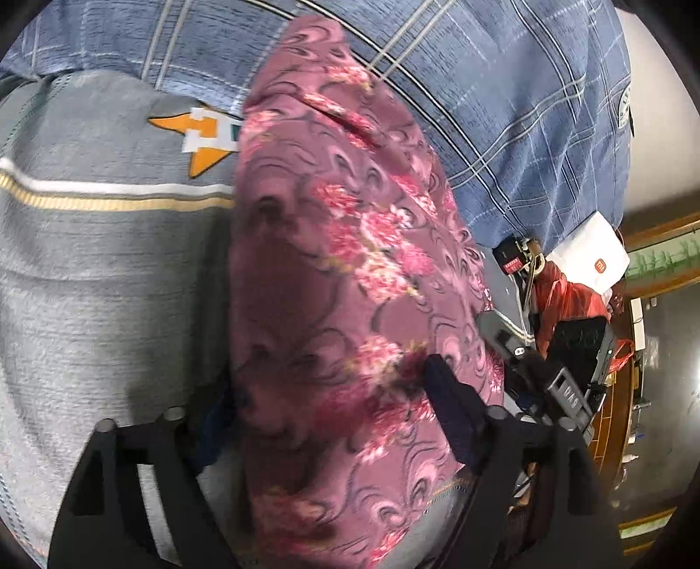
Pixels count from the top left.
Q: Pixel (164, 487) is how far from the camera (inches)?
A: About 1.7 inches.
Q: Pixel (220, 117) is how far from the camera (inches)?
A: About 6.3 inches.
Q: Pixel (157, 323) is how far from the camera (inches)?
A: About 4.0 inches.
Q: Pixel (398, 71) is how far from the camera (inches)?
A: About 6.4 inches.
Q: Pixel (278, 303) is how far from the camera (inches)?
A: About 3.6 inches.
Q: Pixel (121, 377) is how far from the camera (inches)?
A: About 3.2 inches.
